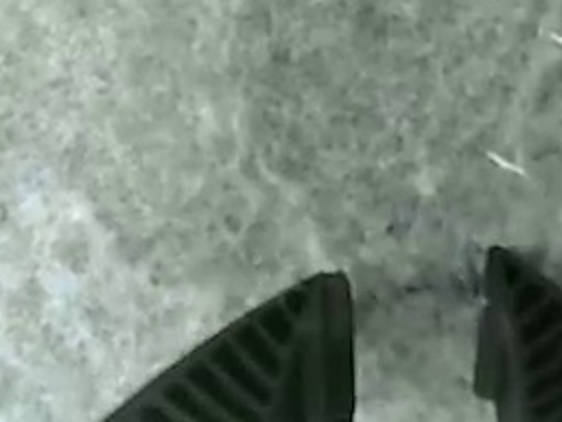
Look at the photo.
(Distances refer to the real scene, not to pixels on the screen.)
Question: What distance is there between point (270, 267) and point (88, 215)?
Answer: 0.9 inches

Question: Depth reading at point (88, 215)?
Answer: 4.9 inches

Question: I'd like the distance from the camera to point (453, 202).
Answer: 4.6 inches

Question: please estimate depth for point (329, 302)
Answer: 4.5 inches

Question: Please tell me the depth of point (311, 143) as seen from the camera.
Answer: 4.6 inches

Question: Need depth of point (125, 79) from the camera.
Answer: 4.7 inches

